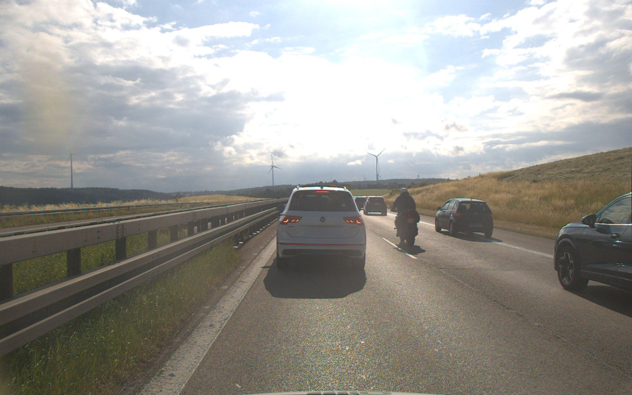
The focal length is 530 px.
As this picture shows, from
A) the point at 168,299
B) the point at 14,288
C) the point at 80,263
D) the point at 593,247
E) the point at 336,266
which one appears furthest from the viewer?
the point at 336,266

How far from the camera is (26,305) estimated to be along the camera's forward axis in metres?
4.20

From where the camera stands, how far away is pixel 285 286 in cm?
890

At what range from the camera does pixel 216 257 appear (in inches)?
376

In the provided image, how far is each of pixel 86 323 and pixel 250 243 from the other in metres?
12.3

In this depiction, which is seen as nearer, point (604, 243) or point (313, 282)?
point (604, 243)

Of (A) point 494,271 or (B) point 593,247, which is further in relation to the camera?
(A) point 494,271

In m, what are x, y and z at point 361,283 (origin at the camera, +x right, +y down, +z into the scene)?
(0.73, 1.55, 9.64)

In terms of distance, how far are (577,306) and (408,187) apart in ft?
29.0

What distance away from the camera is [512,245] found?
1716 centimetres

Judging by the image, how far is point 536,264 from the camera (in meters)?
12.3

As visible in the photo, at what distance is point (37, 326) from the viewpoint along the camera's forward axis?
3965 mm

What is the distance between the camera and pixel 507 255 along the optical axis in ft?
46.1

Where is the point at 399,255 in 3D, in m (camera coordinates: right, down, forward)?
(2.01, 1.49, 13.61)

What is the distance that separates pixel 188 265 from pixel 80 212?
1249 inches

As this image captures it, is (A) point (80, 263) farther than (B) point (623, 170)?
No

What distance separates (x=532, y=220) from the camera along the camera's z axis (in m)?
30.3

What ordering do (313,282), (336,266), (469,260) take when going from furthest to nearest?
(469,260) → (336,266) → (313,282)

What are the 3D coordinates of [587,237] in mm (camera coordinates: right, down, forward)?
(4191, 643, 8378)

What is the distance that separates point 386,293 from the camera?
326 inches

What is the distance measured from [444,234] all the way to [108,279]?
17017 millimetres

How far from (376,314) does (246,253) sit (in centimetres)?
740

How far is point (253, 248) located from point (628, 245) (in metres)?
10.1
